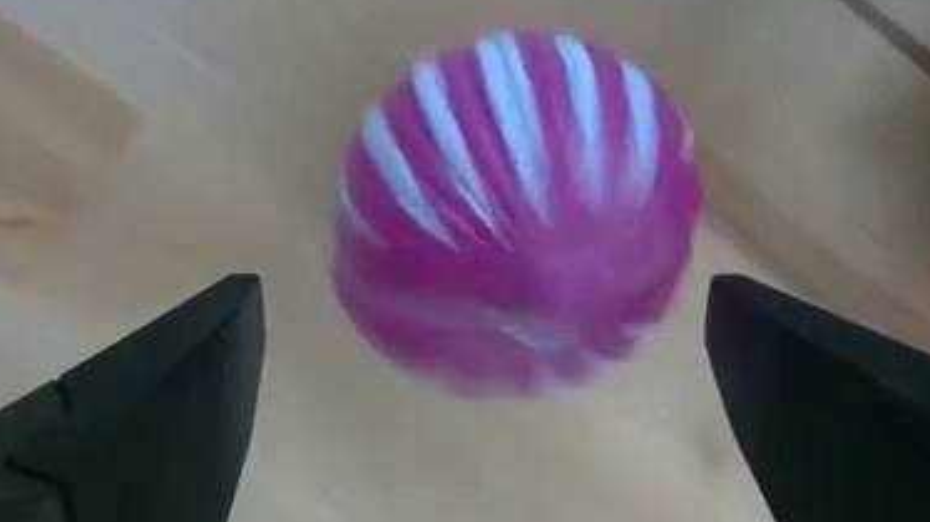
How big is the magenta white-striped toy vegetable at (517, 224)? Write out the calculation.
Actual size ≈ 5.8 cm
Opposite edges: (499, 395), (539, 34)
Size in the image = √((539 − 499)² + (395 − 34)²) = 363 px
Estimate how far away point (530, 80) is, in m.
0.119
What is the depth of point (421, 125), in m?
0.120
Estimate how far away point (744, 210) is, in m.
0.161
